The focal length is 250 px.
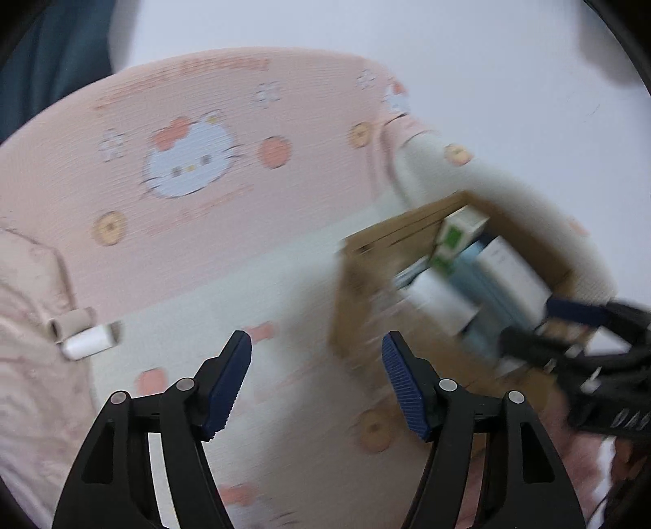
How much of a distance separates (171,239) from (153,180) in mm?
113

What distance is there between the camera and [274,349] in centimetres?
37.1

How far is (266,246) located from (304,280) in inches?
4.17

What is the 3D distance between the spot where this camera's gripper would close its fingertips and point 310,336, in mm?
269

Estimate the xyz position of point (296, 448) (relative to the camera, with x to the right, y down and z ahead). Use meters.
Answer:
(-0.034, 0.232, 0.269)

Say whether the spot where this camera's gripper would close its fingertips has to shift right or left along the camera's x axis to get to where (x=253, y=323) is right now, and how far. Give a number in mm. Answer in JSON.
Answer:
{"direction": "left", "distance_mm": 115}

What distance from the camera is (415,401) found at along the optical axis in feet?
0.245

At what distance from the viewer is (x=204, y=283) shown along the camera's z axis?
1.436 feet

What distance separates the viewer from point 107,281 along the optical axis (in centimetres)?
32.8

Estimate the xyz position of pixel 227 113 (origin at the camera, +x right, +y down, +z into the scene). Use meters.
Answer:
(-0.169, -0.281, 0.358)

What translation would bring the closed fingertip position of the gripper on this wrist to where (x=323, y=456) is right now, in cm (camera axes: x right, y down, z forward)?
(0.1, 20.6, 13.1)

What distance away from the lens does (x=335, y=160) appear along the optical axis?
0.512 metres

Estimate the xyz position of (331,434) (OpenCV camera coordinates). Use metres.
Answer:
(0.012, 0.218, 0.285)

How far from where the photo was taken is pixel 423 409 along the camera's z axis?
2.67 inches

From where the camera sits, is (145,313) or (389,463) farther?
(145,313)

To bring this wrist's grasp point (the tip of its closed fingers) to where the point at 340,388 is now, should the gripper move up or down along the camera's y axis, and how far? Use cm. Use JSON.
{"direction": "down", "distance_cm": 13.2}

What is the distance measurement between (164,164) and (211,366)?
0.401 metres

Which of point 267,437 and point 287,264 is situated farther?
point 287,264

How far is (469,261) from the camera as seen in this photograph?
31.7 centimetres

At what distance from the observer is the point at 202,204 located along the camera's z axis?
406mm

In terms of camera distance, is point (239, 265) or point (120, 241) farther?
point (239, 265)

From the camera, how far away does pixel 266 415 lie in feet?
0.981

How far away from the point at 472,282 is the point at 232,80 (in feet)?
1.701

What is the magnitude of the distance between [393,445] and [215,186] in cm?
50.7

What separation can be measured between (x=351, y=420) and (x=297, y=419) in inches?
2.91
